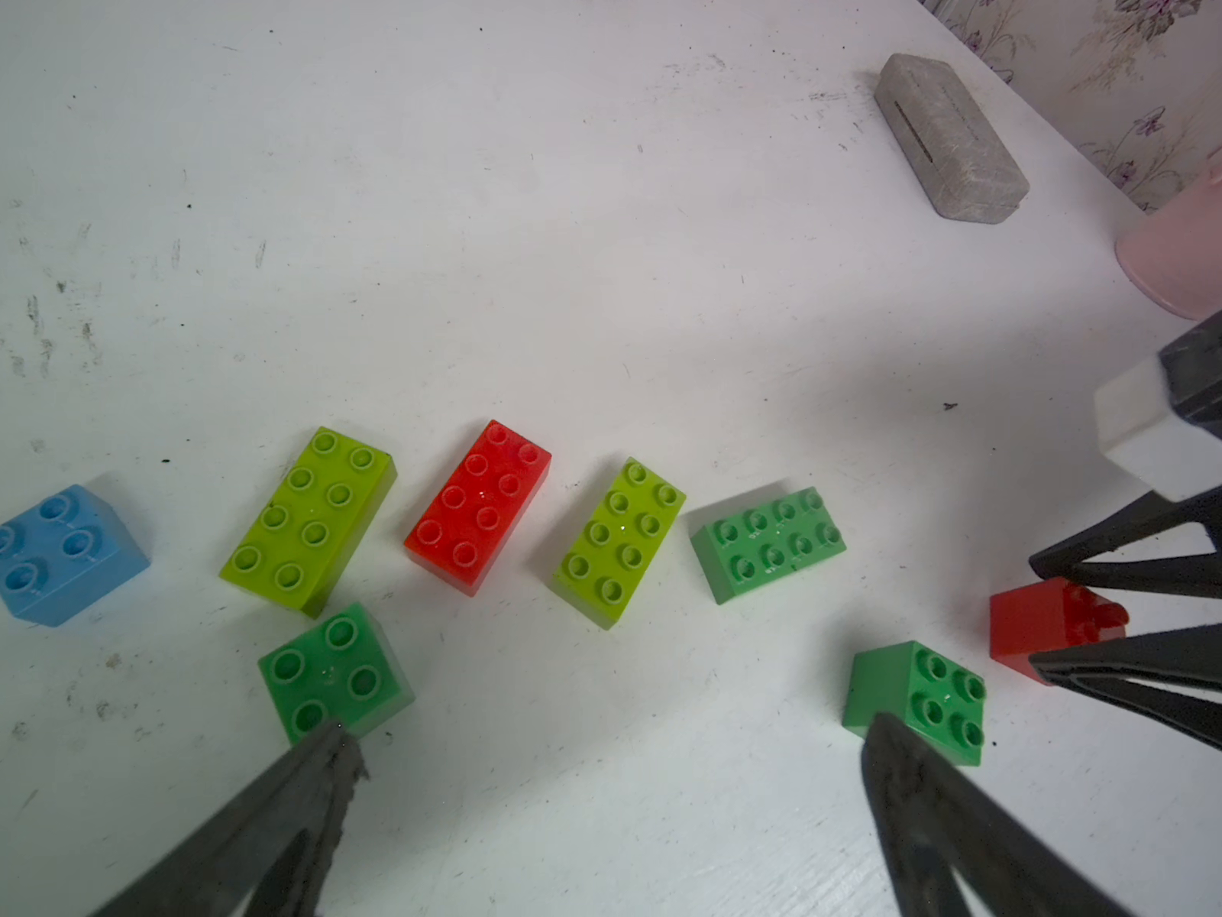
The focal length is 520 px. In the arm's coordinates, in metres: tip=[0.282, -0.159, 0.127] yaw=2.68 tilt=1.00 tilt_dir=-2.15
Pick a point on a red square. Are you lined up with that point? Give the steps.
Red square: at (458, 536)
Where the gripper would land, going straight down: (553, 754)
Gap right in the picture ≈ -0.044 m
Gap up in the picture ≈ 0.071 m
Picture right, in the arm's axes = (cos(yaw), sin(yaw)) = (cos(2.68), sin(2.68)) = (-0.895, 0.445)
Picture up, in the arm's axes = (-sin(yaw), cos(yaw)) = (-0.445, -0.895)
Move = gap right · picture right + gap up · picture up = -0.044 · (-0.895, 0.445) + 0.071 · (-0.445, -0.895) = (0.008, -0.083) m
Goal = tip + move = (0.282, -0.159) + (0.008, -0.083) = (0.290, -0.242) m
Distance to move = √(0.008² + (-0.083)²) = 0.083 m
Lined up (within 0.02 m)? 0.083 ≥ 0.02, so no
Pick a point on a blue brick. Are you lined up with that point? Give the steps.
Blue brick: at (56, 558)
Where the gripper would land, going straight down: (553, 754)
Gap right in the picture ≈ -0.173 m
Gap up in the picture ≈ 0.052 m
Picture right, in the arm's axes = (cos(yaw), sin(yaw)) = (cos(2.68), sin(2.68)) = (-0.895, 0.445)
Picture up, in the arm's axes = (-sin(yaw), cos(yaw)) = (-0.445, -0.895)
Move = gap right · picture right + gap up · picture up = -0.173 · (-0.895, 0.445) + 0.052 · (-0.445, -0.895) = (0.132, -0.124) m
Goal = tip + move = (0.282, -0.159) + (0.132, -0.124) = (0.414, -0.283) m
Distance to move = √(0.132² + (-0.124)²) = 0.181 m
Lined up (within 0.02 m)? 0.181 ≥ 0.02, so no
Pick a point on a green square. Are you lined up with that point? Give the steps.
Green square: at (906, 682)
Where the gripper would land, going straight down: (553, 754)
Gap right in the picture ≈ 0.133 m
Gap up in the picture ≈ 0.023 m
Picture right, in the arm's axes = (cos(yaw), sin(yaw)) = (cos(2.68), sin(2.68)) = (-0.895, 0.445)
Picture up, in the arm's axes = (-sin(yaw), cos(yaw)) = (-0.445, -0.895)
Move = gap right · picture right + gap up · picture up = 0.133 · (-0.895, 0.445) + 0.023 · (-0.445, -0.895) = (-0.129, 0.039) m
Goal = tip + move = (0.282, -0.159) + (-0.129, 0.039) = (0.153, -0.120) m
Distance to move = √((-0.129)² + 0.039²) = 0.135 m
Lined up (within 0.02 m)? 0.135 ≥ 0.02, so no
